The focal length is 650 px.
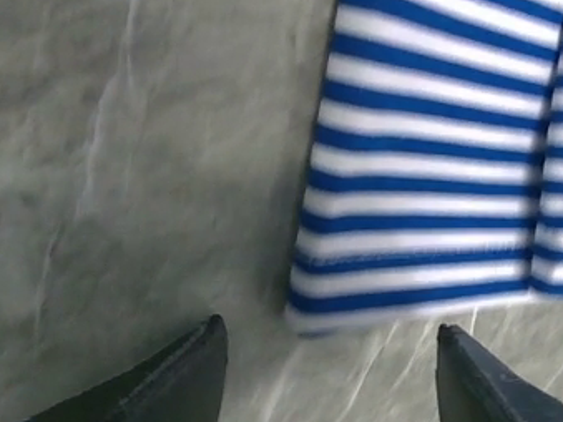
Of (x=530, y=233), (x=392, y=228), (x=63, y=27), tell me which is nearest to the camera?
(x=63, y=27)

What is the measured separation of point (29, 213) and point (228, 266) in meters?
0.044

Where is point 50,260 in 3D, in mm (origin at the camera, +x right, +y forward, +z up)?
(-43, 128, -10)

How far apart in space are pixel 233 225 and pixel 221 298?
18mm

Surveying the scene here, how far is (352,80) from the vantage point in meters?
0.142

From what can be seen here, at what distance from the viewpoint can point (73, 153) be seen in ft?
0.405

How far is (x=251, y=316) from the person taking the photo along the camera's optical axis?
15.8 cm

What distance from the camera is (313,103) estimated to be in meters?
0.146

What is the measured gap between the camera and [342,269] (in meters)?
0.153

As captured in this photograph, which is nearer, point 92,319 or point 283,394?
point 92,319

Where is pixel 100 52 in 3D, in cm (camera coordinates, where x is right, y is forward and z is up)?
(-3.1, 12.0, 2.8)

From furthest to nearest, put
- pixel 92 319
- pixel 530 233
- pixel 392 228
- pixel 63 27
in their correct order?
1. pixel 530 233
2. pixel 392 228
3. pixel 92 319
4. pixel 63 27

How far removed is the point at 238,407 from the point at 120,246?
57 millimetres

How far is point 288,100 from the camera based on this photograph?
0.469 feet

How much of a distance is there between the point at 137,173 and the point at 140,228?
12 millimetres

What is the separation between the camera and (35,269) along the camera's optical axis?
0.127 m

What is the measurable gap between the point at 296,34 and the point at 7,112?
5.8cm

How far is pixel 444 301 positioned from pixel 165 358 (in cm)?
8.3

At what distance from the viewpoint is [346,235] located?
0.496 feet

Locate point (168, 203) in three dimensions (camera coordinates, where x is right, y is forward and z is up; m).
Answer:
(-0.023, 0.137, 0.001)

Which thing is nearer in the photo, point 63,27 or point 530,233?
point 63,27

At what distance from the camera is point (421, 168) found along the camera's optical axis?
0.518 ft

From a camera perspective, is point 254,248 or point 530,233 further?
point 530,233
